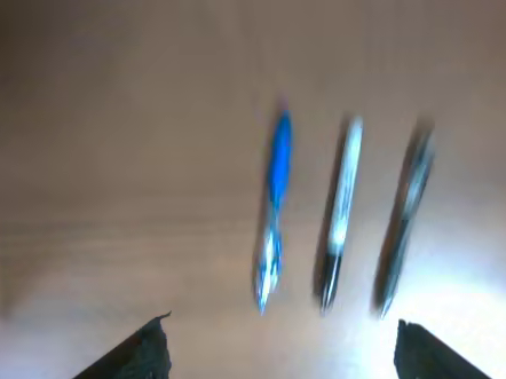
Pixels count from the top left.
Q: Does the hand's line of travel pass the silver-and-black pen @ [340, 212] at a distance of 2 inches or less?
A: no
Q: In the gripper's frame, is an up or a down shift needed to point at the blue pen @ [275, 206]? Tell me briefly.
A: Move the gripper down.
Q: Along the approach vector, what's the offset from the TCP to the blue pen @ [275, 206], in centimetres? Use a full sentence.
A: Moving straight along its axis, the tool tip reaches the level of the blue pen @ [275, 206] after 20.1 centimetres.
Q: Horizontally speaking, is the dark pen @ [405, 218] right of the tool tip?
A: yes
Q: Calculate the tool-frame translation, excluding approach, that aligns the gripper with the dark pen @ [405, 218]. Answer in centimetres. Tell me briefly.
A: Move 9.8 centimetres right and 6.6 centimetres down.
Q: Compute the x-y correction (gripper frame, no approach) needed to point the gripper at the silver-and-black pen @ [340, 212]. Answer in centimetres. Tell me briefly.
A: Shift 4.3 centimetres right and 5.8 centimetres down.
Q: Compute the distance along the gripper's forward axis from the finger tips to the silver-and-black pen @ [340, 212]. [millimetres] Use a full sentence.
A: Moving straight along its axis, the tool tip reaches the level of the silver-and-black pen @ [340, 212] after 197 millimetres.
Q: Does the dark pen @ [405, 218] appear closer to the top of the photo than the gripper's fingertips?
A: Yes.
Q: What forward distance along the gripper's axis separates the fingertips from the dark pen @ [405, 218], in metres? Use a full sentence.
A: Only counting the approach direction, the dark pen @ [405, 218] is forward of the fingertip plane by 0.204 metres.
